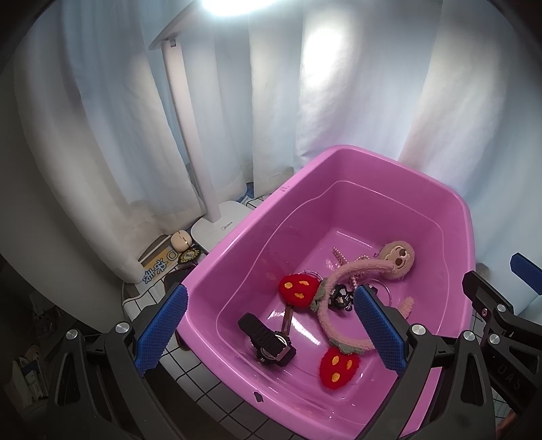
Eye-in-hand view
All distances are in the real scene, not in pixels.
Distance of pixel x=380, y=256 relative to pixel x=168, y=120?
My estimate is 43.6 cm.
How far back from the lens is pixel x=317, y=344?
Depth: 28.9 cm.
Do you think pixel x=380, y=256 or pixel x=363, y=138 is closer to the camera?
It's pixel x=363, y=138.
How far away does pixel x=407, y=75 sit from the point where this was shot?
The camera is 18.6 cm from pixel x=407, y=75.
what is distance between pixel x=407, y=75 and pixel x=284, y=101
Estimated: 20.9 cm.
